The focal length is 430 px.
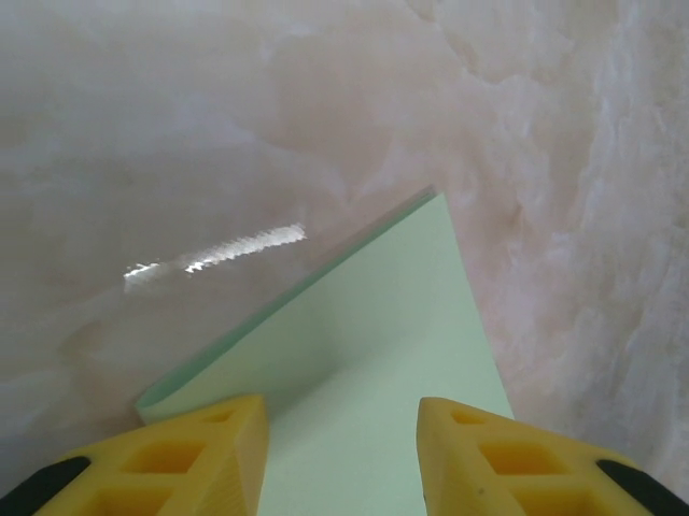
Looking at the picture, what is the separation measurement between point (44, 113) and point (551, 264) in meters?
0.163

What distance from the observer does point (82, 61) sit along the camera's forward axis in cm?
7.2

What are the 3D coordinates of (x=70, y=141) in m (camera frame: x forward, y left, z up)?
(0.072, 0.046, 0.021)

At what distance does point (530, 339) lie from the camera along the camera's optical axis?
0.511 ft

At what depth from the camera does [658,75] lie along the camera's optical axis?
0.712 feet

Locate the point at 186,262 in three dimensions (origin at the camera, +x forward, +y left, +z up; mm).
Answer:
(84, 30, 0)

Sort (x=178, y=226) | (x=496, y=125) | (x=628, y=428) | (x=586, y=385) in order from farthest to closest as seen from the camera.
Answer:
(x=628, y=428) → (x=586, y=385) → (x=496, y=125) → (x=178, y=226)

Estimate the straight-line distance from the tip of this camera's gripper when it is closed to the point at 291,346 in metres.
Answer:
0.019

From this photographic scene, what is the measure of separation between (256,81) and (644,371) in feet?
0.779

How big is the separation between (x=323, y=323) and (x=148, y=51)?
6.8 centimetres

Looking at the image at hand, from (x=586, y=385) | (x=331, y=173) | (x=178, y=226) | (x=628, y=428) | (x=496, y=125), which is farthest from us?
(x=628, y=428)

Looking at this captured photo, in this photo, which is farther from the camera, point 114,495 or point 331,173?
point 331,173

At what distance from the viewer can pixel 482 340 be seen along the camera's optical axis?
0.140 meters

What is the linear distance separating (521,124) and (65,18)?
136 millimetres

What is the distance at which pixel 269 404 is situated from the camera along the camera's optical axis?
9.6cm

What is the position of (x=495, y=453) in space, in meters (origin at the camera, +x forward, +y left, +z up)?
(0.071, -0.027, -0.032)

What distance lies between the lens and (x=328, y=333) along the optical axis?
0.343 ft

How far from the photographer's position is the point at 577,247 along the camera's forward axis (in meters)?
0.174

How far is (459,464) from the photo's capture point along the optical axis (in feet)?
0.211

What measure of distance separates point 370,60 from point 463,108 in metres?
0.037

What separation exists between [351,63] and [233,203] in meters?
0.048

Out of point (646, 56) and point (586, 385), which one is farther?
point (646, 56)

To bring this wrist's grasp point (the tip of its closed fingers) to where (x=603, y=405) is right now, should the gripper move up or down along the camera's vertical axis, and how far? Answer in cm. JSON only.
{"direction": "down", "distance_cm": 3.2}

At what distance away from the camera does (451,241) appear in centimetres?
12.9

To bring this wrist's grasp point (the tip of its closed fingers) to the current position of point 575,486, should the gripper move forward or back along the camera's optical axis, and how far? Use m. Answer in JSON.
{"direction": "back", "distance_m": 0.036}

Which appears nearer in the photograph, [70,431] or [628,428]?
[70,431]

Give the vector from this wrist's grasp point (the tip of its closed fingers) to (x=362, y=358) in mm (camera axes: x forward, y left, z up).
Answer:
(17, -6, 9)
